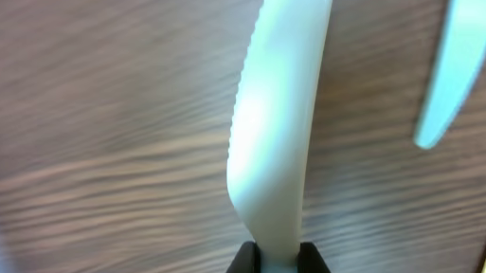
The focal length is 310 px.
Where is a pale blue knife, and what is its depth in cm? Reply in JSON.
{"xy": [472, 14], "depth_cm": 13.7}
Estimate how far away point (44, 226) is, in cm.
20.1
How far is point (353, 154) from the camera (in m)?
0.166
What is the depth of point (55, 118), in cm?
17.5
